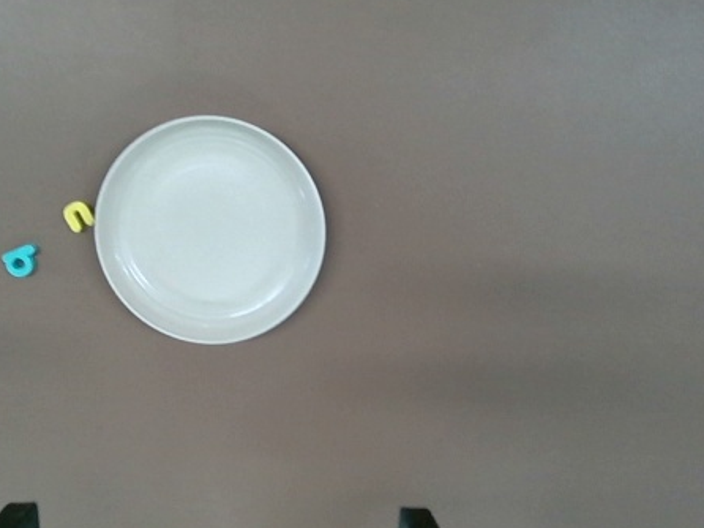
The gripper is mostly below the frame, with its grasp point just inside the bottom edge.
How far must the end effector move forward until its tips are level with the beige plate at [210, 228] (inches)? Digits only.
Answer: 15.6
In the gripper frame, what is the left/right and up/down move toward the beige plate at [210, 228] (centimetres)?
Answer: 3.4 left, 7.7 up
